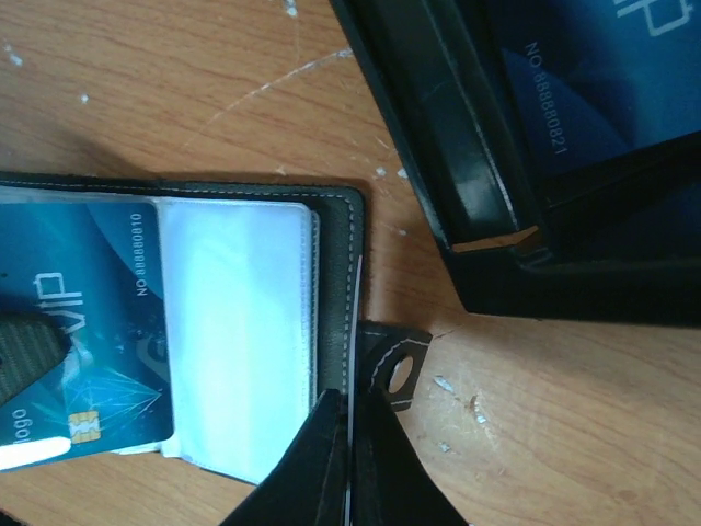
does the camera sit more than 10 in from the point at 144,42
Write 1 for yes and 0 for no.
0
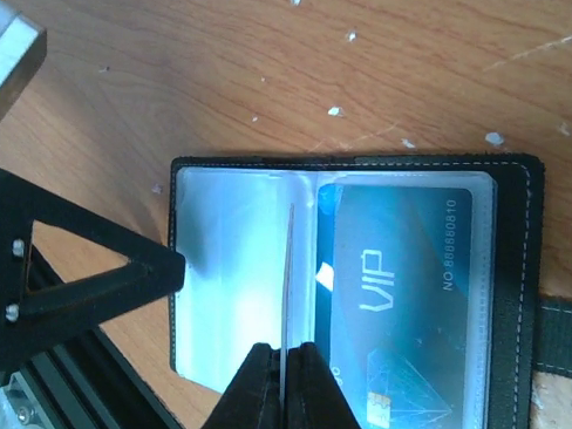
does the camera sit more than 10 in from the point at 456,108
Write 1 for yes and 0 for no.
0
